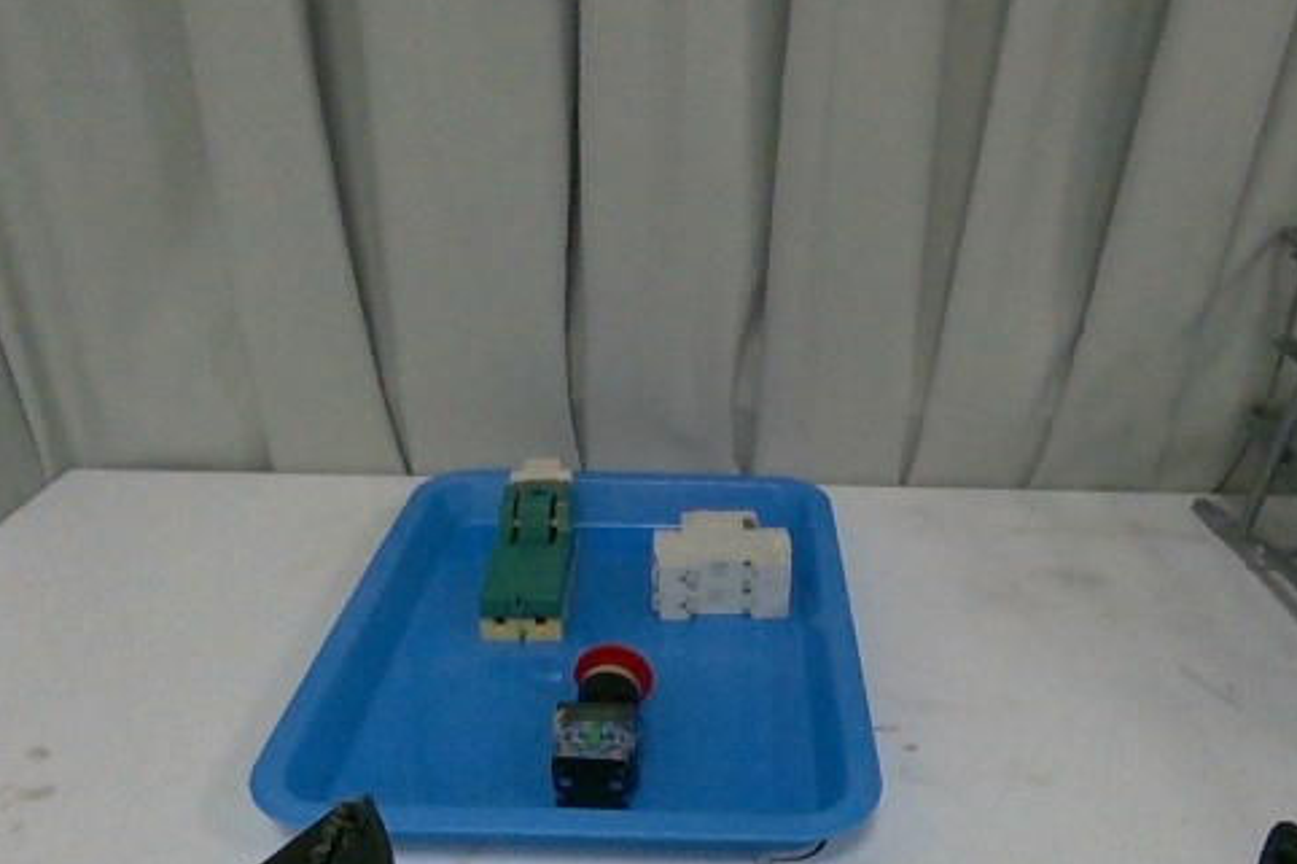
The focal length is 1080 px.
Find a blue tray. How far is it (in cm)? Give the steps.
Location: (410, 733)
Edges: (322, 646), (863, 674)
Size in the image = √((863 − 322)² + (674 − 646)²) = 542 px
Physical size ≈ 26.6 cm
Distance from the camera = focal length × physical size ÷ size in the image = 1080 × 26.6 ÷ 542 = 53.0 cm
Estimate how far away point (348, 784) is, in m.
0.491
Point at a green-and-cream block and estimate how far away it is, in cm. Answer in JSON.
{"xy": [531, 555], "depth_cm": 62.3}
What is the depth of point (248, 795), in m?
0.483
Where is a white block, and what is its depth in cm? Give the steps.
Location: (725, 571)
Edges: (652, 565), (792, 565)
Size in the image = 792 − 652 = 140 px
Physical size ≈ 7.8 cm
Distance from the camera = focal length × physical size ÷ size in the image = 1080 × 7.8 ÷ 140 = 60.2 cm
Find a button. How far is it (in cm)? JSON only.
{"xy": [606, 722], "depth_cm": 48.4}
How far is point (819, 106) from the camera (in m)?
0.608
